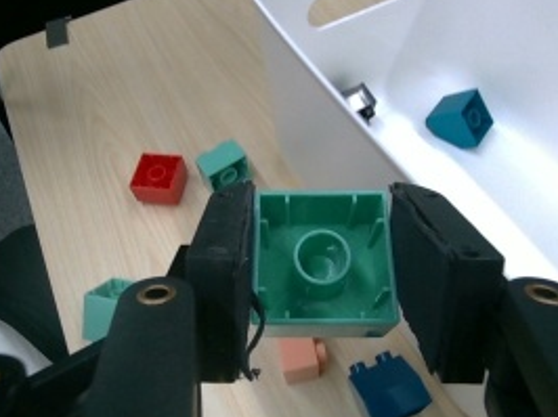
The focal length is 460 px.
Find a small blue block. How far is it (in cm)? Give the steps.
Pixel: (458, 120)
Endpoints: (447, 138), (479, 95)
Span in pixels = √((479 − 447)² + (138 − 95)²) = 54 px
Physical span ≈ 3.8 cm
Distance from the camera = focal length × physical span ÷ span in pixels = 460 × 3.8 ÷ 54 = 32.4 cm
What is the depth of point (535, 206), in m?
0.306
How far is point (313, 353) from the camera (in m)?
0.238
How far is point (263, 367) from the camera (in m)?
0.266
